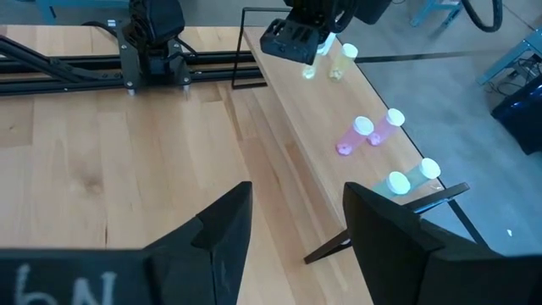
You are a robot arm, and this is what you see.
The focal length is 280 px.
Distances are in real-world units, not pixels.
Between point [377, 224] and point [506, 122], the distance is 3.17 m.
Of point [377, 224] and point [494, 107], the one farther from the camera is point [494, 107].
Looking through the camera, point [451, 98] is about 2.42 m away.
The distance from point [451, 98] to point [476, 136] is 0.41 m.
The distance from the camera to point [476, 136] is 2.22 m.
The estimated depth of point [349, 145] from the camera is 0.38 m.
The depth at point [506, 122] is 2.44 m.
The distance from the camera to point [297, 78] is 0.47 m.
